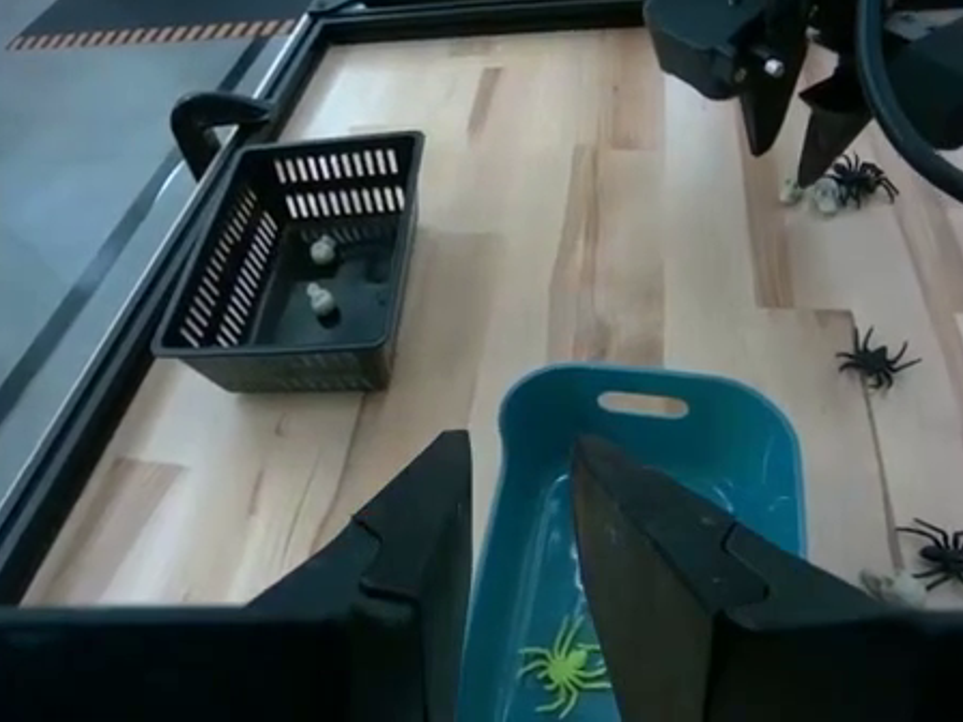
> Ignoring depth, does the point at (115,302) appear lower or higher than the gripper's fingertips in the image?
higher
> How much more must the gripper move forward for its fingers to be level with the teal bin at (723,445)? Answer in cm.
13.9 cm
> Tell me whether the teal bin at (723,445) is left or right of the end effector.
right
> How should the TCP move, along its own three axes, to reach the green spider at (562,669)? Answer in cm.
right: 2.6 cm, then down: 14.0 cm, then forward: 9.7 cm
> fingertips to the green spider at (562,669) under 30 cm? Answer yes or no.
yes
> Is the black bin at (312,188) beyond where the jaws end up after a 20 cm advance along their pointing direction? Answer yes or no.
yes
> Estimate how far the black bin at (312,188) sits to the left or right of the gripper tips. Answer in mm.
left: 99 mm
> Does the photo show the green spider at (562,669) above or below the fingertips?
below
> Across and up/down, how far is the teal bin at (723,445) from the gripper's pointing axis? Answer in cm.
right: 9.0 cm, then down: 7.2 cm
